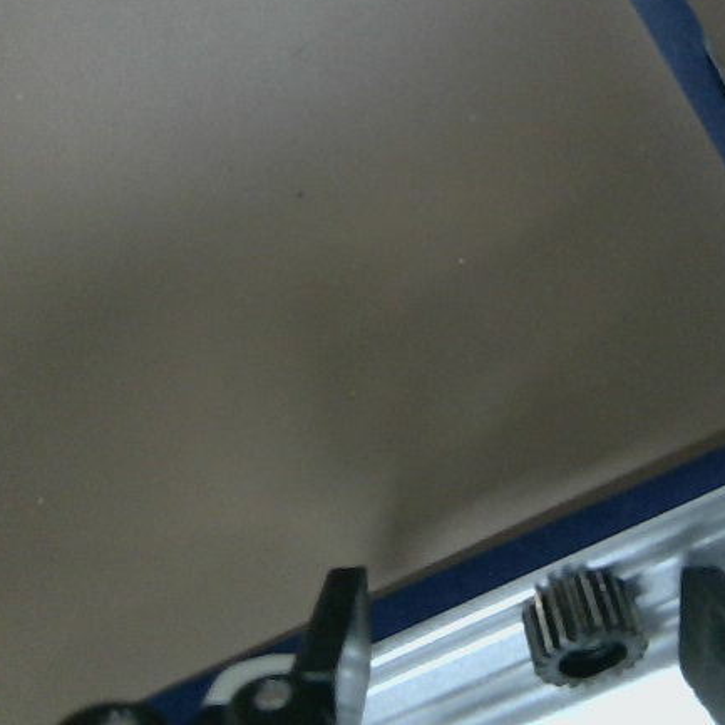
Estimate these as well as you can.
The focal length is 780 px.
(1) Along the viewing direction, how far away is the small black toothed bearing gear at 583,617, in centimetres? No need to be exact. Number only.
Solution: 14
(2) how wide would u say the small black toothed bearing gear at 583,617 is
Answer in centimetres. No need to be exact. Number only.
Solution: 2
